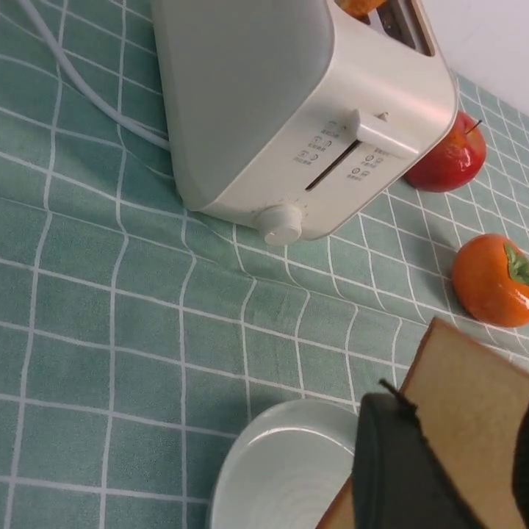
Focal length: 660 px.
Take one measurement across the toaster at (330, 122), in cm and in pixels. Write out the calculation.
Actual size ~ 18.6 cm
Opposite edges: (167, 122), (452, 122)
Apparent size = 452 - 167 = 285 px
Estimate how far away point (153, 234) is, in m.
0.43
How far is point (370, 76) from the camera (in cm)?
36.1
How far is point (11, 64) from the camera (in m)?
0.42
